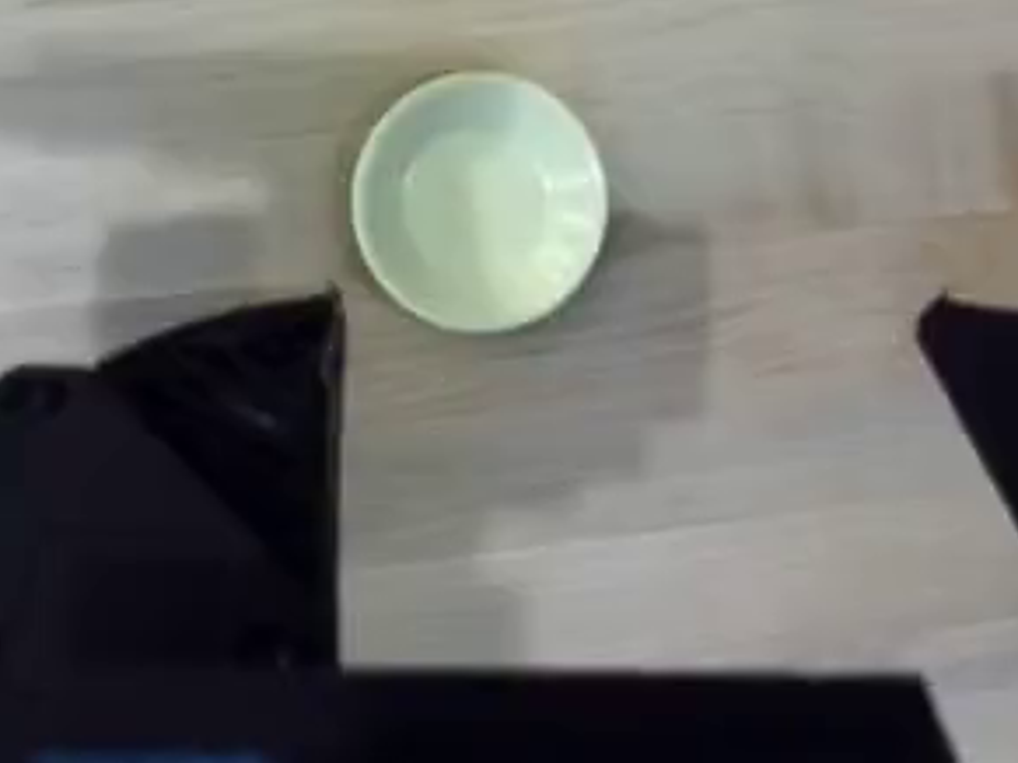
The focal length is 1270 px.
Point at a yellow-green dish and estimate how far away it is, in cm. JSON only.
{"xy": [481, 201], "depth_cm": 39.8}
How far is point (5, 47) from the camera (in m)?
0.384
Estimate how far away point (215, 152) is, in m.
0.392
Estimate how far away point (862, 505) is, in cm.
42.0
